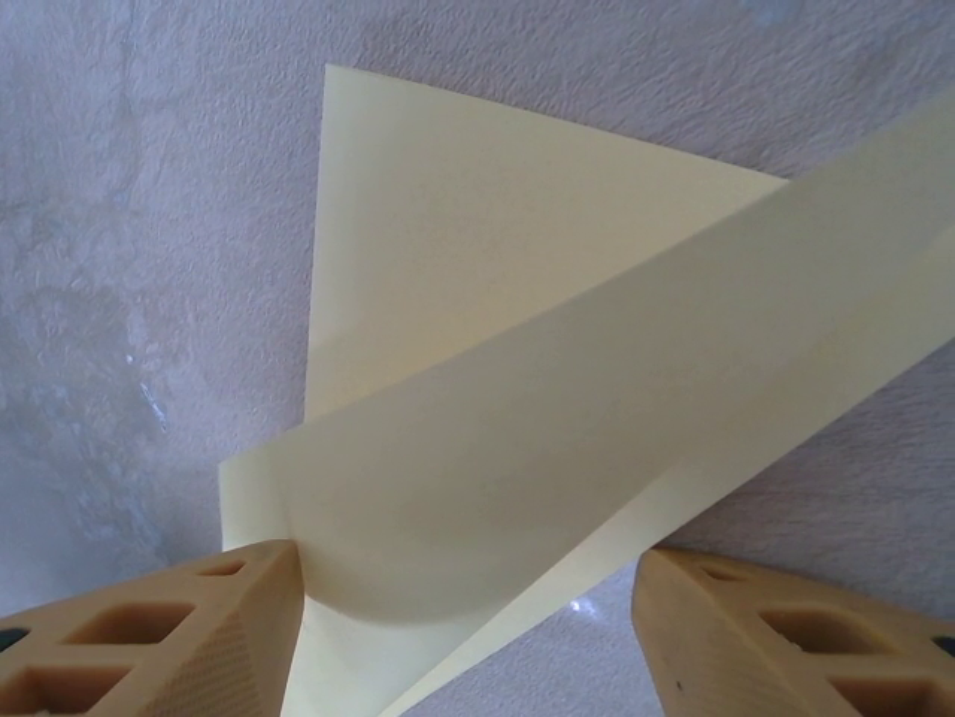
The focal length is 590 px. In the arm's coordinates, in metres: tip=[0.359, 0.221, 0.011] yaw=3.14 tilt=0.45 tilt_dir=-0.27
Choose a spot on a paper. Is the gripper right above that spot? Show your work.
Paper: at (433, 496)
Where the gripper would land: (478, 567)
Offset right in the image ≈ -0.007 m
Offset up in the image ≈ 0.011 m
Image right, in the arm's axes = (cos(yaw), sin(yaw)) = (cos(3.14), sin(3.14)) = (-1.000, 0.002)
Image up, in the arm's axes = (-sin(yaw), cos(yaw)) = (-0.002, -1.000)
Move = offset right × image right + offset up × image up = -0.007 × (-1.000, 0.002) + 0.011 × (-0.002, -1.000) = (0.007, -0.011) m
Goal = tip + move = (0.359, 0.221) + (0.007, -0.011) = (0.366, 0.210) m
Length of the move = √(0.007² + (-0.011)²) = 0.013 m
Lined up (within 0.02 m)? 0.013 < 0.02, so yes
